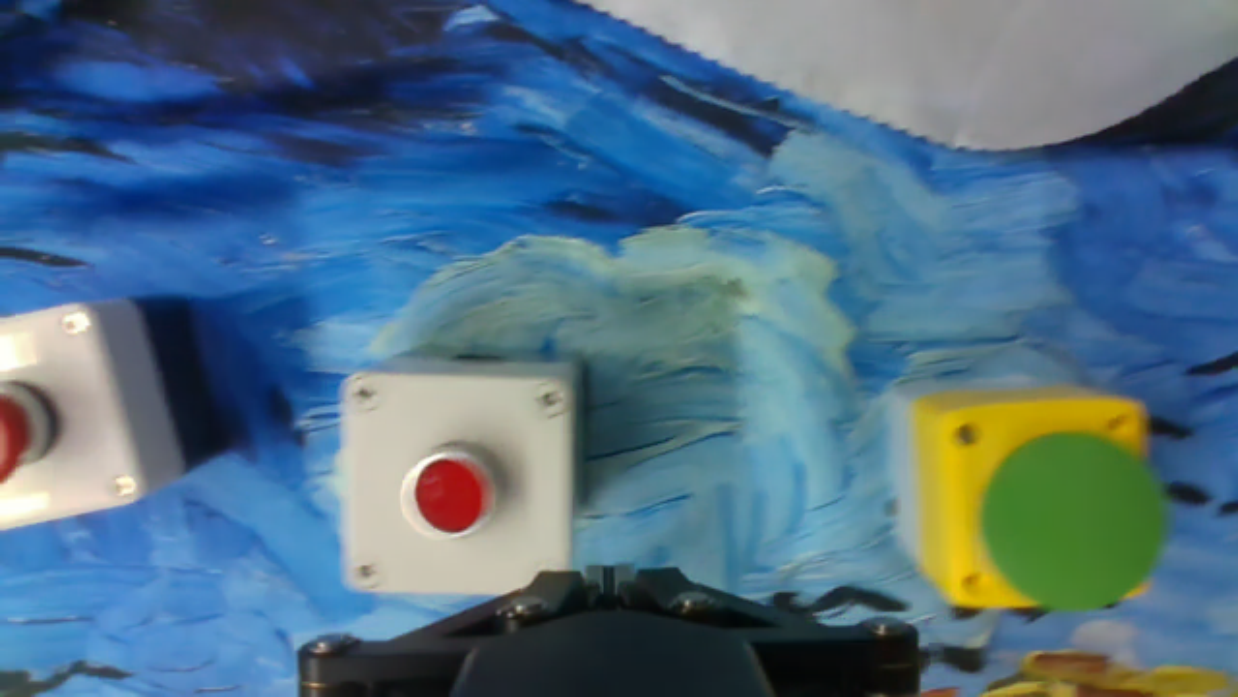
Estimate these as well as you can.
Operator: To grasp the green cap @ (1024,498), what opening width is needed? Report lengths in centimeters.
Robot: 5.9
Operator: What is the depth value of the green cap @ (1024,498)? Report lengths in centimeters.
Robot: 28.4
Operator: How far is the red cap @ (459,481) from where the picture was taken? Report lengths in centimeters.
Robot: 27.4
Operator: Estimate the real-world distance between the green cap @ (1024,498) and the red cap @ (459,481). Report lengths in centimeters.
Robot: 18.2
